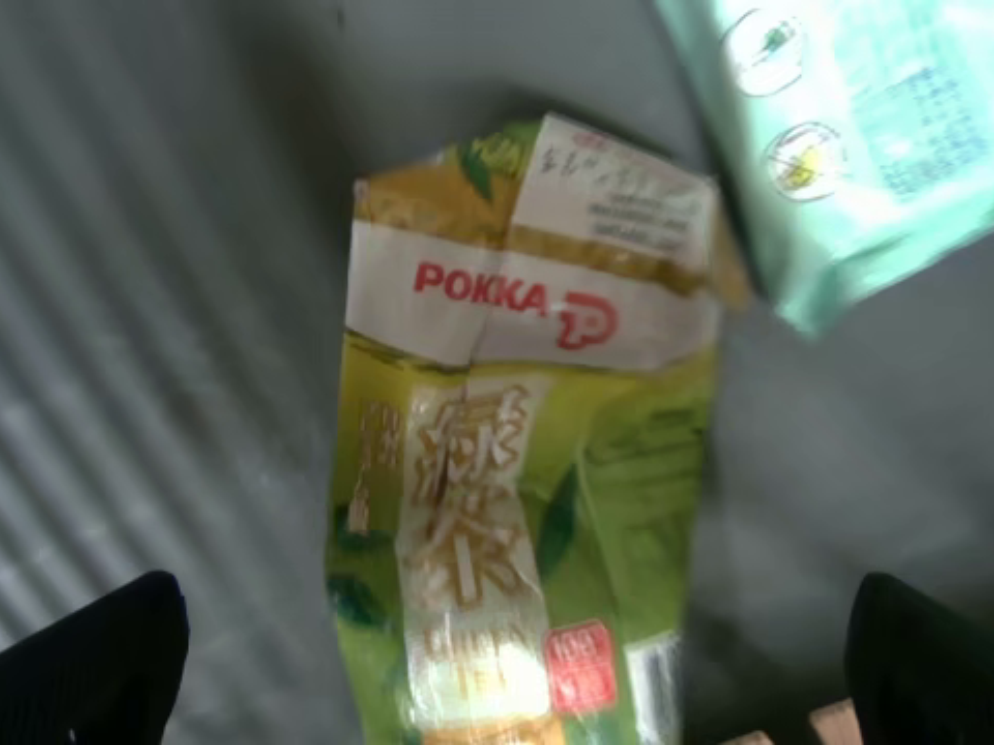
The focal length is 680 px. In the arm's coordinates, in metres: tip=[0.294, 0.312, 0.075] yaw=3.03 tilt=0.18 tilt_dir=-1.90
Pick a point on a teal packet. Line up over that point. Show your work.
Teal packet: pixel (914, 116)
Spot straight below the gripper: (496, 535)
Offset right in the picture ≈ 0.068 m
Offset up in the picture ≈ 0.070 m
Picture right, in the arm's axes = (cos(yaw), sin(yaw)) = (cos(3.03), sin(3.03)) = (-0.994, 0.111)
Picture up, in the arm's axes = (-sin(yaw), cos(yaw)) = (-0.111, -0.994)
Move = offset right · picture right + offset up · picture up = 0.068 · (-0.994, 0.111) + 0.070 · (-0.111, -0.994) = (-0.075, -0.062) m
Target = tip + move = (0.294, 0.312) + (-0.075, -0.062) = (0.219, 0.250) m
Distance to move = √((-0.075)² + (-0.062)²) = 0.097 m
Lined up before the move (within 0.02 m)? 0.097 ≥ 0.02, so no
